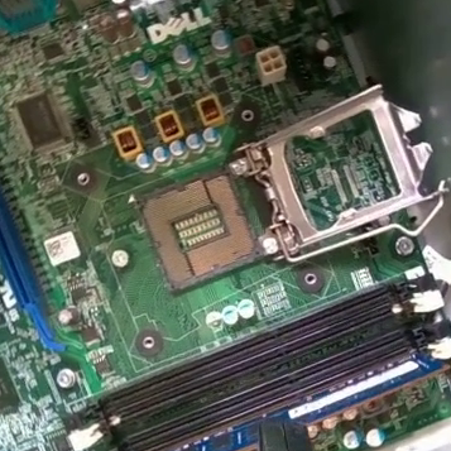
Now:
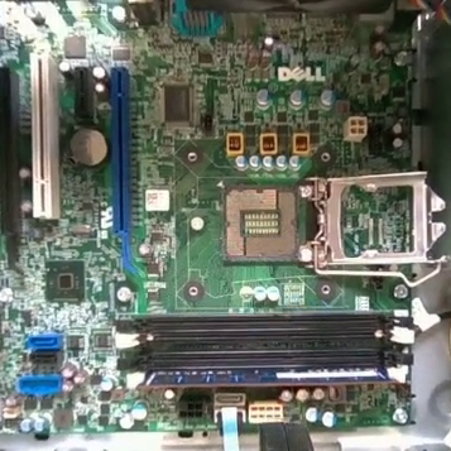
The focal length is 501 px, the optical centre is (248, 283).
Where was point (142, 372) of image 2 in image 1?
out of view
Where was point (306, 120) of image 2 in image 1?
[207, 80]
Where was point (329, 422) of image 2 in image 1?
[376, 440]
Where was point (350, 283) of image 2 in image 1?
[338, 260]
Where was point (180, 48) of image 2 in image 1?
[17, 51]
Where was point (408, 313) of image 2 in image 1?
[424, 270]
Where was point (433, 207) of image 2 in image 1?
[407, 127]
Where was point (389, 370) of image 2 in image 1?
[428, 351]
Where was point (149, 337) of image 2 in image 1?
[115, 421]
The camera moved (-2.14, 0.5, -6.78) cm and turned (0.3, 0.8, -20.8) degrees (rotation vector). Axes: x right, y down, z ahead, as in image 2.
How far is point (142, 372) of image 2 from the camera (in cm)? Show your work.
In image 1: out of view, so can't triangulate
Estimated depth ~ 26.8 cm
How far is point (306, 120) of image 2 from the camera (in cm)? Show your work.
In image 1: (207, 80)
Lens distortion: small
With the camera's turn undone = (207, 80) rotated by (-0.3, -0.8, 20.8) degrees = (274, 80)
Shift in y = 80 - 120 = -40 px
Pixels from centre = 80 - 283 = -203 px
Depth = (focal length * move down - pixels from centre * move ahead) / shift = (501 * 0.5 - (-203) * (-6.78)) / (-40) = (250.5 - 1376.34) / (-40) = -1125.84 / (-40) = 28.1 cm
